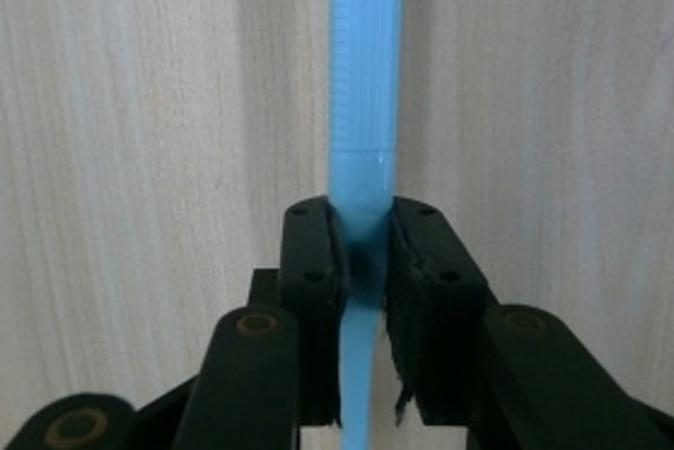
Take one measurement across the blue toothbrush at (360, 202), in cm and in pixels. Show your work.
Physical size: about 1.1 cm
Endpoints: (328, 202), (391, 203)
Size in the image = sqrt((391 - 328)^2 + (203 - 202)^2) = 63 px
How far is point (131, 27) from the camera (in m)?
0.130
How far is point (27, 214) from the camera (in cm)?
14.2
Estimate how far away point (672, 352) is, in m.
0.151
